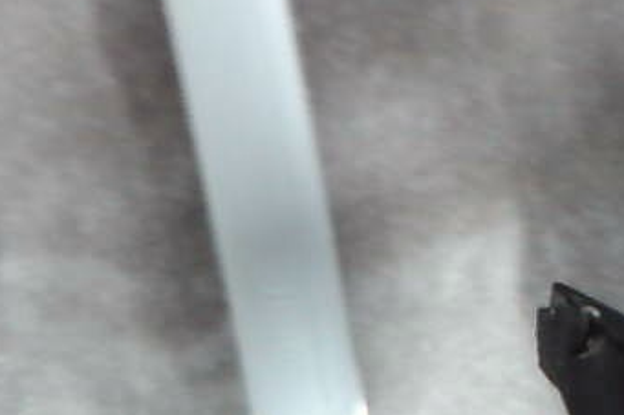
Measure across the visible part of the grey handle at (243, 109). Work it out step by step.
Physical span ≈ 1.9 cm
Endpoints: (189, 121), (306, 97)
Span in the image = √((306 - 189)² + (121 - 97)²) = 119 px
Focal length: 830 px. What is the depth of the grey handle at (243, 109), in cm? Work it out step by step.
Depth = focal length × physical span / span in the image = 830 × 1.9 / 119 = 13.3 cm
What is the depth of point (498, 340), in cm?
14.5
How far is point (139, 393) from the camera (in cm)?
14.4
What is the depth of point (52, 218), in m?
0.144
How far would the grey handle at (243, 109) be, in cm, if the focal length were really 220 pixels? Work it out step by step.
Depth = focal length × physical span / span in the image = 220 × 1.9 / 119 = 3.5 cm
